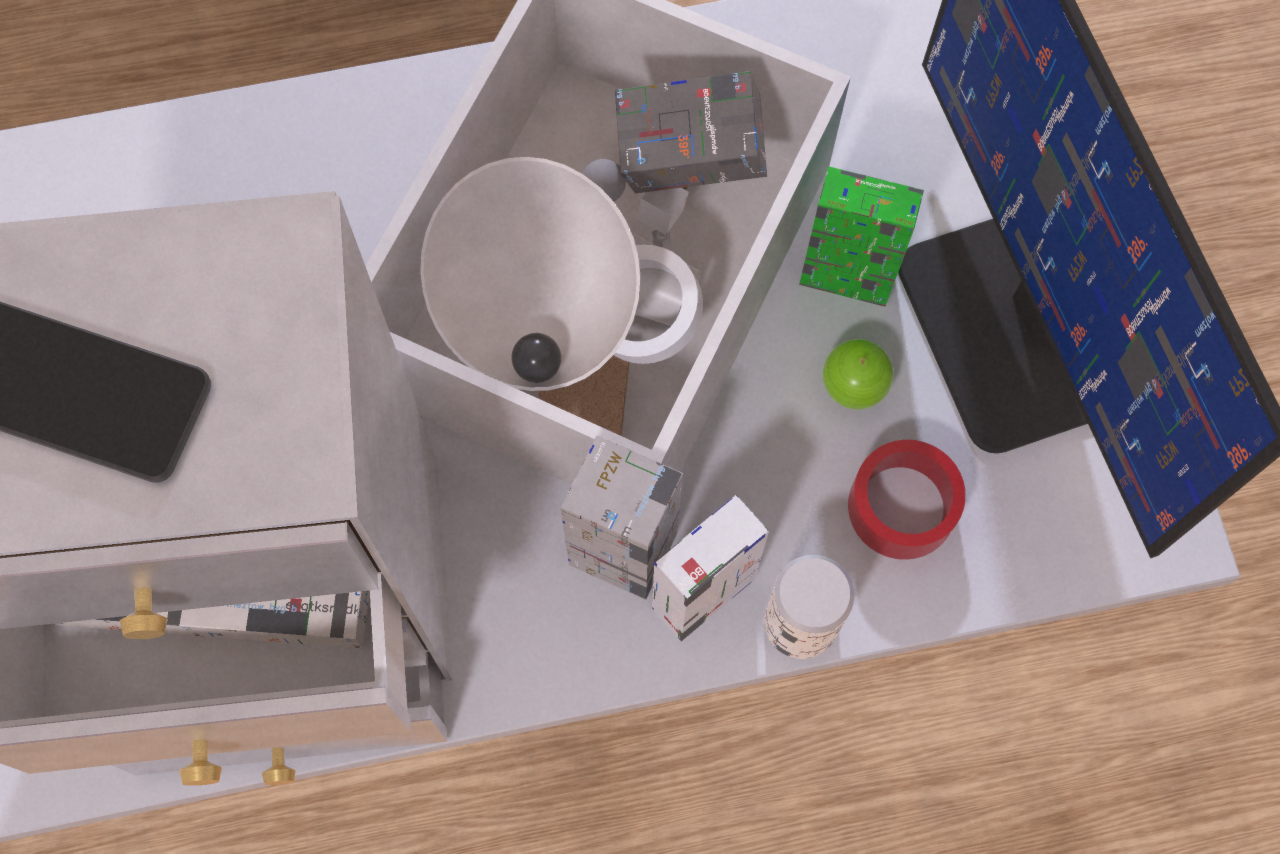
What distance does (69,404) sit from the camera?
38.30 inches

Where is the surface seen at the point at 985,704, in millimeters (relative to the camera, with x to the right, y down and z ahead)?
(458, 368, 2210)

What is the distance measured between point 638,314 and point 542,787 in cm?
86.4

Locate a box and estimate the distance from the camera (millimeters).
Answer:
(860, 236), 1462 millimeters

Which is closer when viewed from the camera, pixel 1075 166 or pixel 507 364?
pixel 1075 166

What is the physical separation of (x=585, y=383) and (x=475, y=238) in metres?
0.17

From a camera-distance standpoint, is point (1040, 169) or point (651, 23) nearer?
point (1040, 169)

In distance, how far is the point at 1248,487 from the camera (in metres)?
2.31

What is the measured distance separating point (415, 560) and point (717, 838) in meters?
1.03

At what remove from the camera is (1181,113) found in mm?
2492

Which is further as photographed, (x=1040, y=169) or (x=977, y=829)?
(x=977, y=829)

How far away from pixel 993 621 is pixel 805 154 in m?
0.45

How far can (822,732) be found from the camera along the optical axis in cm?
219.7

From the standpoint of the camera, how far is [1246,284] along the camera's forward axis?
7.888 ft

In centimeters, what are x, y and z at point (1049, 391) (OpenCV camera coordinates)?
(38.0, -3.3, 154.8)

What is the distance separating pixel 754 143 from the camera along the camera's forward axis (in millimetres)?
1432

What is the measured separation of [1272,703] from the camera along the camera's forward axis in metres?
2.21

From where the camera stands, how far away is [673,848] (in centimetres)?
214.9
